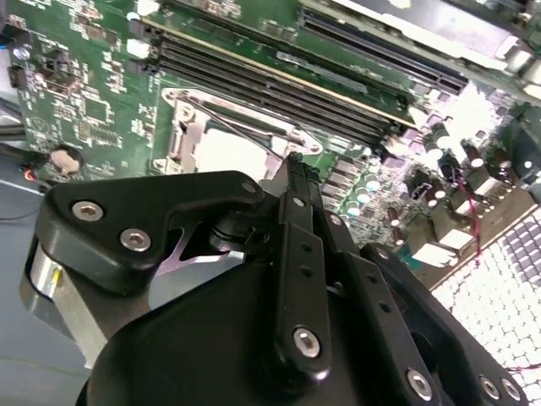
Which one is closer up, the spot at pixel (155, 157) or the spot at pixel (80, 279)?
=> the spot at pixel (80, 279)
Compare the depth of the spot at pixel (79, 249) and the spot at pixel (407, 219); which is closer to the camera?
=> the spot at pixel (79, 249)
How far away from the viewer does the spot at pixel (348, 375) sit (millimeters)? Roughly is fine. Spell it out.
=> sixty-nine millimetres
How far does the spot at pixel (347, 27) sit from the spot at pixel (80, 279) (millimeters)? Roughly is fine. Spell it out.
=> one hundred fifty-two millimetres
